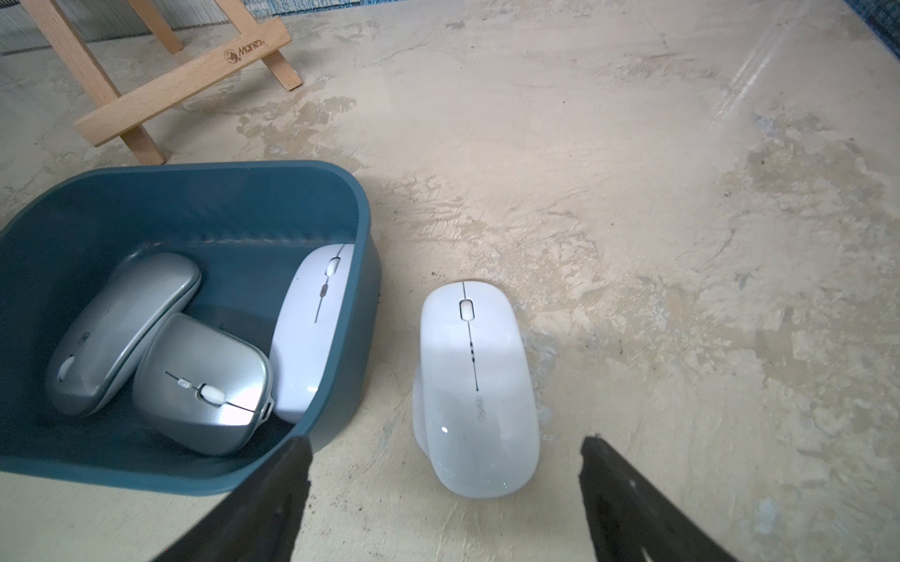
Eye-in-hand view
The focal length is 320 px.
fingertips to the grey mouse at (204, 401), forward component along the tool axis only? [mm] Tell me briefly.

About 65 mm.

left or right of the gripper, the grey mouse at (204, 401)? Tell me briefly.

Left, as far as I can tell.

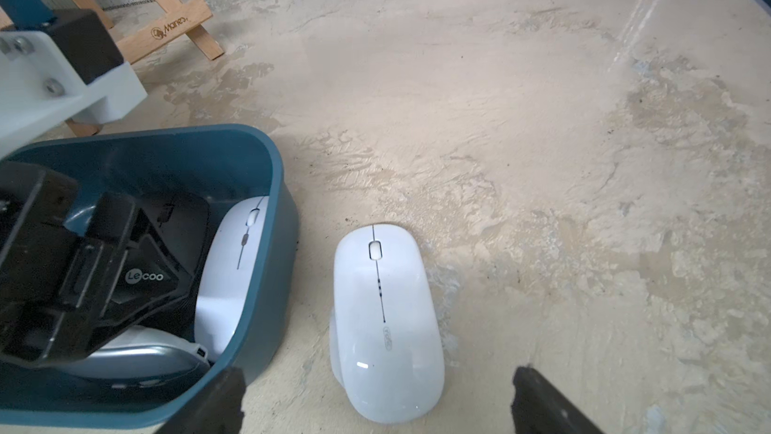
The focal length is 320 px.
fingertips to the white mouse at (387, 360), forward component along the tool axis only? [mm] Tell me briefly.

About 53 mm.

